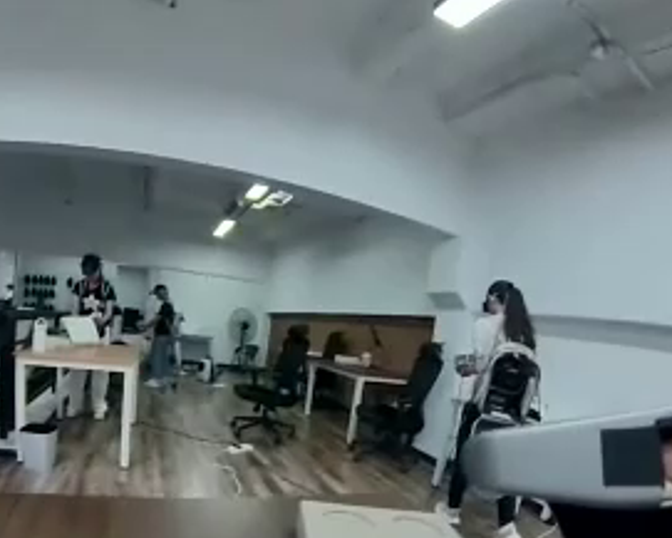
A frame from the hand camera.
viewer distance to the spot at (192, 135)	246 cm
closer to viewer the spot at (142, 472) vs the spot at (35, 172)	The spot at (142, 472)
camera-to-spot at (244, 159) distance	261 cm
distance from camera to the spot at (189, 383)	508 cm
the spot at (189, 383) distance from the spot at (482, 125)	482 cm
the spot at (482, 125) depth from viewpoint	347 cm
